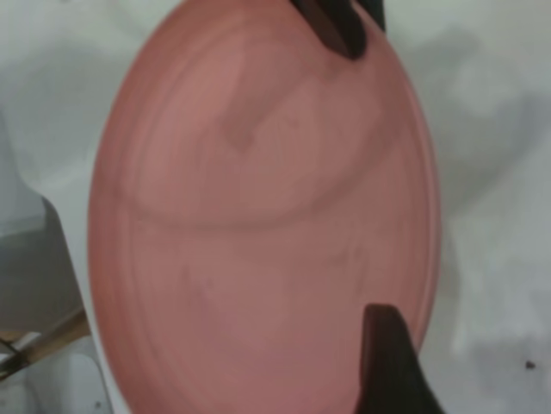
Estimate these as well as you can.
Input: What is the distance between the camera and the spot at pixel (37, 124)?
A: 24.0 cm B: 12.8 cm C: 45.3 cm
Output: C
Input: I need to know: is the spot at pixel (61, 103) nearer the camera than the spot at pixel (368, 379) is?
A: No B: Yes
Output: A
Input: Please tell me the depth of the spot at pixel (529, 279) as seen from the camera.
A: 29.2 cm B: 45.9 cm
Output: A
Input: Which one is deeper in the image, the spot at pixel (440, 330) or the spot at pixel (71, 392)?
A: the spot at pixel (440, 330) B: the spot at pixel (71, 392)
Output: B
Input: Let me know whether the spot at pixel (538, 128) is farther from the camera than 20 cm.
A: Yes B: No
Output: A
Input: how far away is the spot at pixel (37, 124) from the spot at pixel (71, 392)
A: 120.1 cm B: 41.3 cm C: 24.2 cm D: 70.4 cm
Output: B
